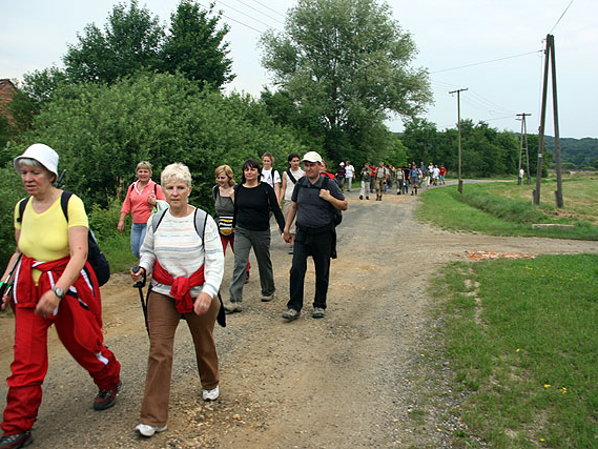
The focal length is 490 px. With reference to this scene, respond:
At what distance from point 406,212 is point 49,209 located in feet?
59.2

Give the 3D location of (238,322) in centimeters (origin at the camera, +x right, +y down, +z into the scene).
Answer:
(-79, 126, 631)

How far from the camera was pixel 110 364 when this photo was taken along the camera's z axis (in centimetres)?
400

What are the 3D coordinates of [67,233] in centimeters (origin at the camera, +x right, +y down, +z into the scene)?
(-167, 7, 355)

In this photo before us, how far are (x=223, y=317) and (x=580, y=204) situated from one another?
27526 mm

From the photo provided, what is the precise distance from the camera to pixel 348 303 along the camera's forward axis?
7.35 meters

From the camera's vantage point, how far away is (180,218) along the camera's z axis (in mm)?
3852

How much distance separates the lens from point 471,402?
432 cm

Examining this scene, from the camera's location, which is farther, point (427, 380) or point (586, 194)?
point (586, 194)

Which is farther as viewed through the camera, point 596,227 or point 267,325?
point 596,227

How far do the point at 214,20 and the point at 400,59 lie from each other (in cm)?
1747

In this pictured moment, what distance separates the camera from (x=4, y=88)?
84.7ft

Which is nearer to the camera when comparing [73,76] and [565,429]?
[565,429]

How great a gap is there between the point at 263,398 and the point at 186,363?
1.10 metres

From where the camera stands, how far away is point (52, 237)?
3.51 meters

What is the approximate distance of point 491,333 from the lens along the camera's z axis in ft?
19.0

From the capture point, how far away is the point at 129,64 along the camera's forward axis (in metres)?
29.8

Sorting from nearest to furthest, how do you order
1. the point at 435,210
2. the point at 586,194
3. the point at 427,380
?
the point at 427,380
the point at 435,210
the point at 586,194

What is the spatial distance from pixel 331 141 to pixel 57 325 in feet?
124

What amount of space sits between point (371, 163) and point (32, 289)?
42.0 metres

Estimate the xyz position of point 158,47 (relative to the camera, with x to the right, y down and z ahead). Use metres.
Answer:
(-9.02, -11.32, 31.37)

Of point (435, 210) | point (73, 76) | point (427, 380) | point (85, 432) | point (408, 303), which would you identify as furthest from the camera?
point (73, 76)

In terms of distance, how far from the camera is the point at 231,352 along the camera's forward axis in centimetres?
533
